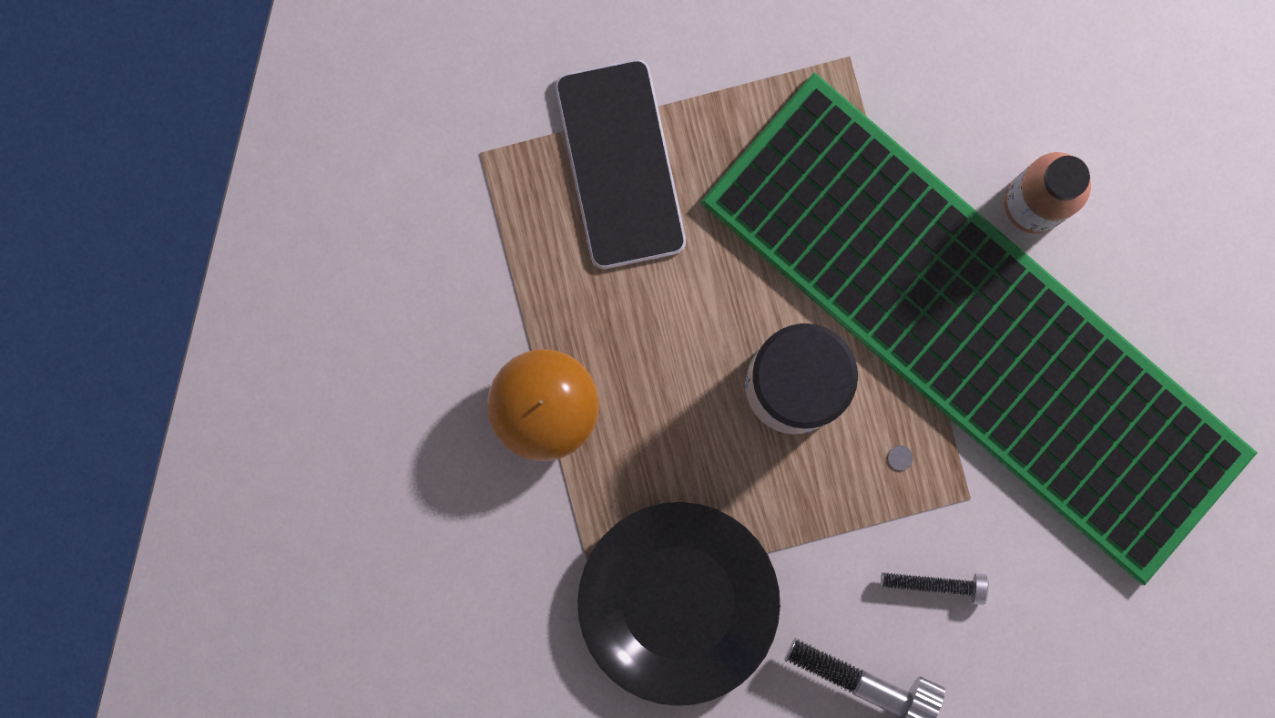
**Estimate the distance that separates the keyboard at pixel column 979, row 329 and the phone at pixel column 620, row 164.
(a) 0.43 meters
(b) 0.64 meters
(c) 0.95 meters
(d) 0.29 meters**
d

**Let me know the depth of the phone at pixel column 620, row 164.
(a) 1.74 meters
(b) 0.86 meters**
a

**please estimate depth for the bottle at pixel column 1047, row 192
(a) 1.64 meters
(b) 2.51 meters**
a

